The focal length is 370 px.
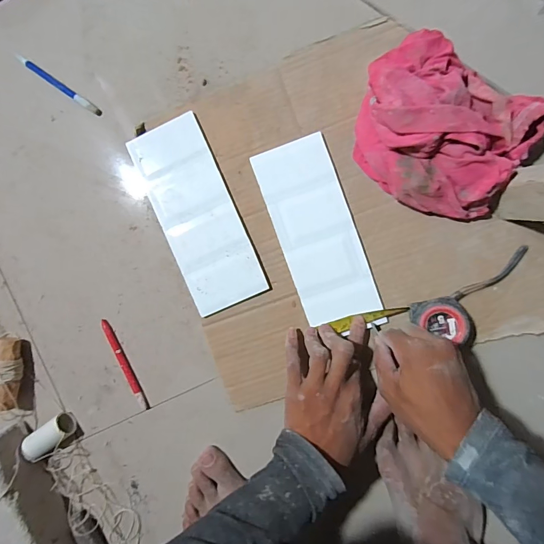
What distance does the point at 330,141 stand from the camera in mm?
462

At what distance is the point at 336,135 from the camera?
46.0 cm

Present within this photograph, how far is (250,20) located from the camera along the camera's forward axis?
1.514 ft

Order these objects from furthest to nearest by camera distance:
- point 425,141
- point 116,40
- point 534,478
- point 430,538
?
point 116,40 → point 430,538 → point 425,141 → point 534,478

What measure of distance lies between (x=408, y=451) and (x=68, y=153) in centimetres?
58.4

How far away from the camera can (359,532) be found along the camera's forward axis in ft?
1.58

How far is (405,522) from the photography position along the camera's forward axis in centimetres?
44.5

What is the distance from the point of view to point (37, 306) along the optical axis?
49.7cm

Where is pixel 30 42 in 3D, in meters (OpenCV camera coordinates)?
(-0.336, -0.319, 0.480)

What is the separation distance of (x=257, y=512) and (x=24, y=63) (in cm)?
61.5

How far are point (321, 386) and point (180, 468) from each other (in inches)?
9.54

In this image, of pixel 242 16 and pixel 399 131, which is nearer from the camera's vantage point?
pixel 399 131

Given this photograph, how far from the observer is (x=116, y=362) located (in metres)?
0.49

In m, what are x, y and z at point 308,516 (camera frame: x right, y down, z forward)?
(0.034, 0.234, 0.368)

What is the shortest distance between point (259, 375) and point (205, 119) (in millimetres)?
339

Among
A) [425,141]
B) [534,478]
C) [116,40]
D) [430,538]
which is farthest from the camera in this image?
[116,40]

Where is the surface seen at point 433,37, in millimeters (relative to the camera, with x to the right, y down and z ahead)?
(180, -263, 410)

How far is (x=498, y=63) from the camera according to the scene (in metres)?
0.44

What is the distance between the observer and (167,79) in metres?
0.47

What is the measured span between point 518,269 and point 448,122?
0.697 feet

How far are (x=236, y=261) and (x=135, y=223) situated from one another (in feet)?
0.49

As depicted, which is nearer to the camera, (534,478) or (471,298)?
(534,478)
